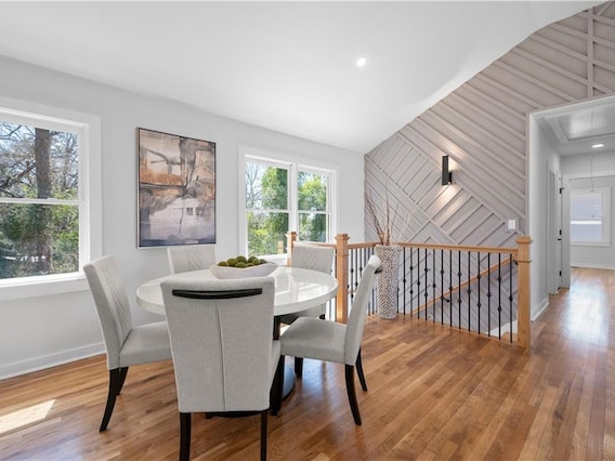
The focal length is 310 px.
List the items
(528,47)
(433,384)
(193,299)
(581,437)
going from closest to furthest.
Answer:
(193,299) < (581,437) < (433,384) < (528,47)

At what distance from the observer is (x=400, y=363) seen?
8.45ft

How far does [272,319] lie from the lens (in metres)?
1.35

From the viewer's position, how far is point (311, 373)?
2.42 meters

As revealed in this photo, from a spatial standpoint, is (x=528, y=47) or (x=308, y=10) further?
(x=528, y=47)

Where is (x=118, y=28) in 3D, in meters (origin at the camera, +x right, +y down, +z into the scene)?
(-1.43, -1.52, 2.35)

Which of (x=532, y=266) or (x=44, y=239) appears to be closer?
(x=44, y=239)

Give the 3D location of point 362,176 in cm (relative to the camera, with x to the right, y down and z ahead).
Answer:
(98, -96, 560)

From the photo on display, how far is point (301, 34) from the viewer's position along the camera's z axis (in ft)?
9.22

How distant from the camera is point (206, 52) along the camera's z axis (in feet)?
9.04

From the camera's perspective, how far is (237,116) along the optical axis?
3.72 meters

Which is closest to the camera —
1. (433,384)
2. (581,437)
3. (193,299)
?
(193,299)

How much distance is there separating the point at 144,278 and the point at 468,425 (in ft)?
9.53

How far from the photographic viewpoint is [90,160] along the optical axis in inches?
107

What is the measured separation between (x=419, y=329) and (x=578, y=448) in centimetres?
178

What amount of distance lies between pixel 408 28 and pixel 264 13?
149 cm

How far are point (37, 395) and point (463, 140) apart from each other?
514cm

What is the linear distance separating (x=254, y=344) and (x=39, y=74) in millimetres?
2837

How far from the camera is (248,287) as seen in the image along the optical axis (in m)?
1.27

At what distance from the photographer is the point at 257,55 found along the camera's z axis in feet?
9.60

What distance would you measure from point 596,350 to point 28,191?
16.8 feet

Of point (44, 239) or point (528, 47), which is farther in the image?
point (528, 47)

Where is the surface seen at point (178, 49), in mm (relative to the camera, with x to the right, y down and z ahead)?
(-1103, -1545, 2649)
